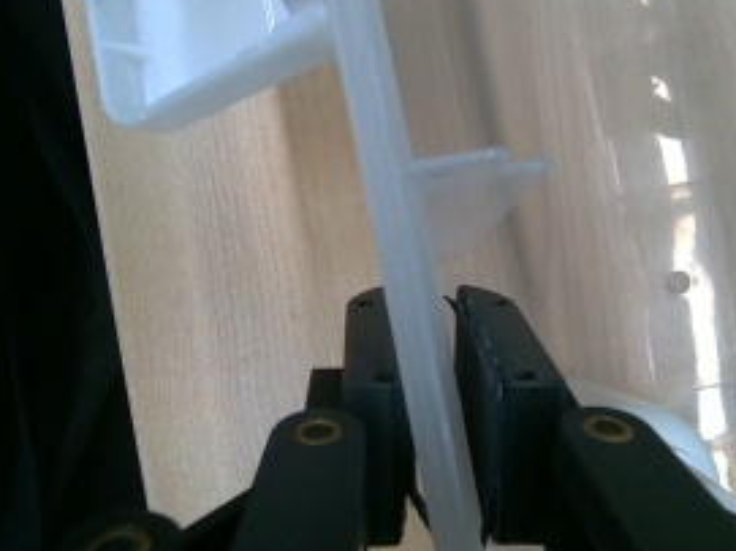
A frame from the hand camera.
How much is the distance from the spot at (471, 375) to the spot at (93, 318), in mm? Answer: ~183 millimeters.
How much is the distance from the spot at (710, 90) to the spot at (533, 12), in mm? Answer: ~54 millimeters.
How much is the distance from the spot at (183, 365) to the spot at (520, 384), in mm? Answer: ~121 millimeters.
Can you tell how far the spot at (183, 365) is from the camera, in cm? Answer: ~16.9 centimeters.
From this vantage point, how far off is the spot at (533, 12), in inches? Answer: ~6.6 inches.
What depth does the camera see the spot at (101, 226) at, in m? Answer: ~0.173 meters.
